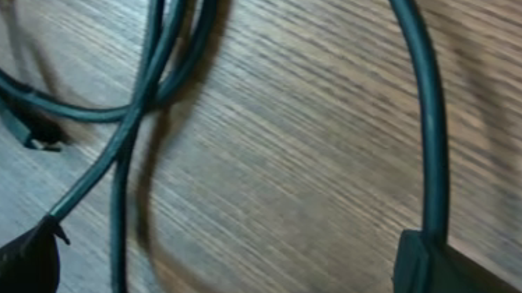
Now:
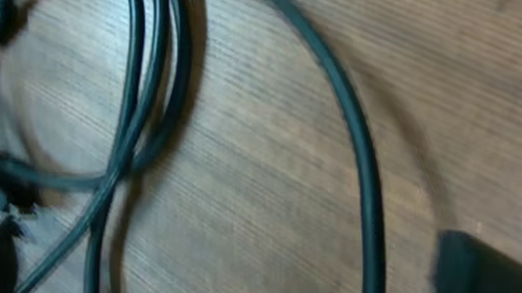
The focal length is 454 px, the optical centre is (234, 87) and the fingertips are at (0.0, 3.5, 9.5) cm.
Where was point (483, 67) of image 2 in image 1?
out of view
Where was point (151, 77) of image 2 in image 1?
out of view
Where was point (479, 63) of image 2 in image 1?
out of view
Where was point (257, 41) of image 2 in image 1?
out of view
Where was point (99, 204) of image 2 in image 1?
[124, 135]
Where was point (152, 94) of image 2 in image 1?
[179, 18]
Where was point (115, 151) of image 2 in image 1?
[139, 81]
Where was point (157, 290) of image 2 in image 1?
[187, 225]
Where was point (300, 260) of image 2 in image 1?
[340, 191]
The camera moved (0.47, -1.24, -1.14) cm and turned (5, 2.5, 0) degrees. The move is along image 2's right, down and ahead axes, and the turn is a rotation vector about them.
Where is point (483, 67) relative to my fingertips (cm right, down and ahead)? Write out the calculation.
Match in image 1: out of view, so can't triangulate
Depth by eye ≈ 13.8 cm
Right of the camera = (x − centre x) × depth ÷ focal length = (483 − 234) × 13.8 ÷ 454 = 7.6 cm
Down from the camera = (y − centre y) × depth ÷ focal length = (67 − 87) × 13.8 ÷ 454 = -0.6 cm
From the fingertips = (right, down, depth) − fingertips = (7.6, -0.6, 13.8) − (0.0, 3.5, 9.5) = (7.6, -4.1, 4.3) cm
Between the fingers? no
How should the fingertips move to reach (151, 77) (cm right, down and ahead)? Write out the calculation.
Match in image 1: out of view, so can't triangulate
Depth by eye ≈ 16.3 cm
Right of the camera = (x − centre x) × depth ÷ focal length = (151 − 234) × 16.3 ÷ 454 = -3.0 cm
Down from the camera = (y − centre y) × depth ÷ focal length = (77 − 87) × 16.3 ÷ 454 = -0.4 cm
From the fingertips = (right, down, depth) − fingertips = (-3.0, -0.4, 16.3) − (0.0, 3.5, 9.5) = (-3.0, -3.9, 6.8) cm
Between the fingers? no
